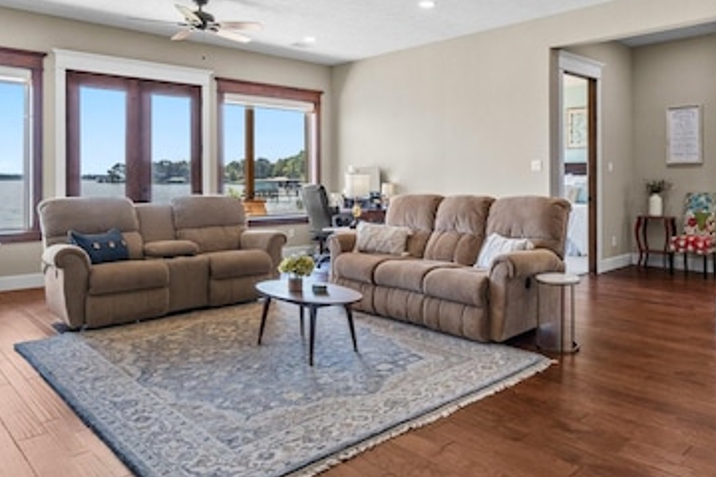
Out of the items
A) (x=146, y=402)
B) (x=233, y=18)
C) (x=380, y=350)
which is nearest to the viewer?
(x=146, y=402)

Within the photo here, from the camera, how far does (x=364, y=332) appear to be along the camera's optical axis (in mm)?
4167

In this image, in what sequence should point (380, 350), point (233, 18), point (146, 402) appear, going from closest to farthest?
point (146, 402) < point (380, 350) < point (233, 18)

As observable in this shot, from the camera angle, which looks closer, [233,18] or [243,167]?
[233,18]

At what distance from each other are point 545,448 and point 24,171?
6.13 m

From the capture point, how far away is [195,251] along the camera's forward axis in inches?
215

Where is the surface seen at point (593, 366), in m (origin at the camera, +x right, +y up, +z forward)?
(1.44, -0.78, 3.28)

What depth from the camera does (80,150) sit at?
22.1 ft

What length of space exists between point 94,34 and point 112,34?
19cm

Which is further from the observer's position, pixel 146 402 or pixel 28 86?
pixel 28 86

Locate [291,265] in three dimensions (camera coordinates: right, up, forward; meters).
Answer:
(-0.41, -0.16, 3.92)

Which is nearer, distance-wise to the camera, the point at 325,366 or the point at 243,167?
the point at 325,366

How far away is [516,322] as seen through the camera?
12.5 feet

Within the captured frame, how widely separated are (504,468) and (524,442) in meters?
0.23

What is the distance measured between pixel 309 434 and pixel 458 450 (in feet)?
2.21

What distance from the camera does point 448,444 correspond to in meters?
2.51

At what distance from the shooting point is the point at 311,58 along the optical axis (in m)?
8.15

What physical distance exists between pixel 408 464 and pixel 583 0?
4573 millimetres

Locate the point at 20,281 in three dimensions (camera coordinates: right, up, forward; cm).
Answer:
(-331, -39, 646)

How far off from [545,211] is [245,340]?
2.32 metres

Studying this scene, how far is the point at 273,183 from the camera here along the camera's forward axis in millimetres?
8320

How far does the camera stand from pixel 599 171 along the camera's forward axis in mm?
6158

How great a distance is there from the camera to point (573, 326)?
3.82 metres
